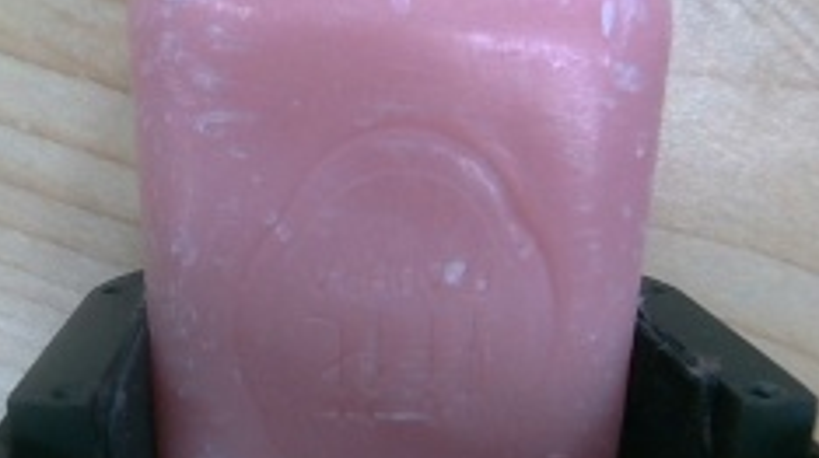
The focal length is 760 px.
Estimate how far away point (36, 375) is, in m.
0.07
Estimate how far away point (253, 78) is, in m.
0.07
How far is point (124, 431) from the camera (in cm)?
7.1
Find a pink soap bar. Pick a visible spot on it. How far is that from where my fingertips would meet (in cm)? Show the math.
Where the fingertips would meet: pixel (394, 344), depth ≈ 11.2 cm
Pink soap bar: pixel (400, 82), depth ≈ 6.6 cm
Forward = object depth - fingertip depth = 6.6 - 11.2 = -4.6 cm
Right of the fingertips ≈ -0.3 cm
Down from the fingertips ≈ -2.5 cm
Straight-line distance = √(forward² + right² + down²) = √((-4.6)² + (-0.3)² + (-2.5)²) = 5.2 cm
